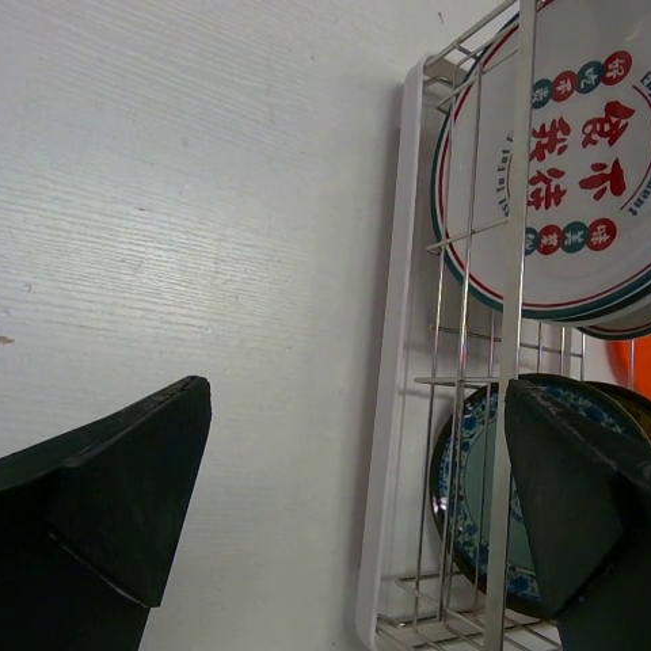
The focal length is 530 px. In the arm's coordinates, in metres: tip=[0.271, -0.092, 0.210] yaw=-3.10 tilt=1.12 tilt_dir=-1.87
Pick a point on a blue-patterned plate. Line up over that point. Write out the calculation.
Blue-patterned plate: at (583, 399)
Going straight down, the gripper lands at: (177, 394)
Error right in the image: about 0.224 m
Error up in the image: about -0.003 m
Image right, in the arm's axes = (cos(yaw), sin(yaw)) = (cos(-3.10), sin(-3.10)) = (-0.999, -0.042)
Image up, in the arm's axes = (-sin(yaw), cos(yaw)) = (0.042, -0.999)
Move = error right * image right + error up * image up = 0.224 * (-0.999, -0.042) + (-0.003) * (0.042, -0.999) = (-0.224, -0.006) m
Target = tip + move = (0.271, -0.092) + (-0.224, -0.006) = (0.047, -0.098) m
Distance to move = sqrt((-0.224)^2 + (-0.006)^2) = 0.224 m
Already lined up (within 0.02 m)? 0.224 >= 0.02, so no
